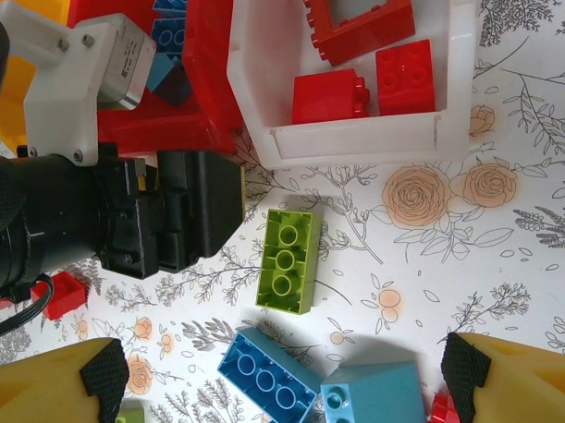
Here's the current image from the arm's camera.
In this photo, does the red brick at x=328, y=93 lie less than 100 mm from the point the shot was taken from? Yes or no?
No.
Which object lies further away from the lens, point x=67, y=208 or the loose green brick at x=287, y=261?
loose green brick at x=287, y=261
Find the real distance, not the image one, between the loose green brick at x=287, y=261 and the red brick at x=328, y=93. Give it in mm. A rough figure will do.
108
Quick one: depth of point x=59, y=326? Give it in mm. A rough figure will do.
337
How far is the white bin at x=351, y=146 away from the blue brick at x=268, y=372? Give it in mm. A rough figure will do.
151
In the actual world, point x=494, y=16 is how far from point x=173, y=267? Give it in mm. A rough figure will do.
240
